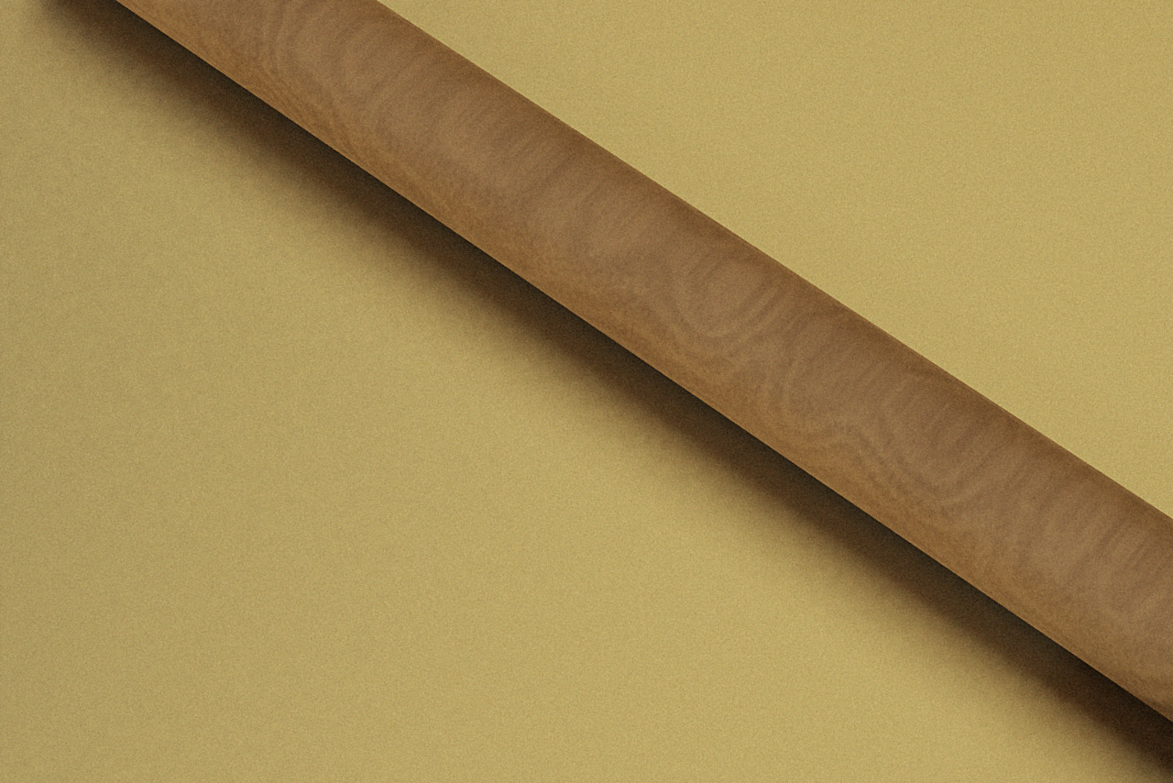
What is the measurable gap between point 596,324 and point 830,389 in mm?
43

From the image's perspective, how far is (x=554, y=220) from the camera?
38.7 centimetres

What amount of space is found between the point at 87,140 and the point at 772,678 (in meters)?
0.153

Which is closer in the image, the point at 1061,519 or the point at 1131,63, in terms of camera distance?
the point at 1061,519

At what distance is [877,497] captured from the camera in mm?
370

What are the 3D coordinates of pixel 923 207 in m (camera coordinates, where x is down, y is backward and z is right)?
(-0.031, -0.417, 0.057)

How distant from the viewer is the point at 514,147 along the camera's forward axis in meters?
0.392

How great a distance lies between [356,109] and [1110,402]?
0.132m

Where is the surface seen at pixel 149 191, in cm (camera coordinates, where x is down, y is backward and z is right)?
(-3.4, -41.9, -7.5)

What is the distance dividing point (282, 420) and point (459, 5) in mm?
90

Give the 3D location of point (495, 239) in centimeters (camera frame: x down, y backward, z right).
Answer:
(-2.4, -39.5, -1.5)

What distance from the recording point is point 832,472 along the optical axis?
374 mm

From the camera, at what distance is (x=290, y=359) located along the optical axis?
401 mm

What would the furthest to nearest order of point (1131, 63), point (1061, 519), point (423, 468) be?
point (1131, 63) → point (423, 468) → point (1061, 519)

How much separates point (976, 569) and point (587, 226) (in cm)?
8.1

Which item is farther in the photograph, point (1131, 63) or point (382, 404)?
point (1131, 63)

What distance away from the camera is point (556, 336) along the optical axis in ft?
1.324

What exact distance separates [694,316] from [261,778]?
96 millimetres

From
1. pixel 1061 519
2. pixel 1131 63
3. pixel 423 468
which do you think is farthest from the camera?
pixel 1131 63

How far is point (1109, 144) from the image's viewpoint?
424 mm

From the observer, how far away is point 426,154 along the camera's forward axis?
1.301ft

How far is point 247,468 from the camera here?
15.39 inches

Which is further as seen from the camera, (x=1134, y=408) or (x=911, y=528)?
(x=1134, y=408)
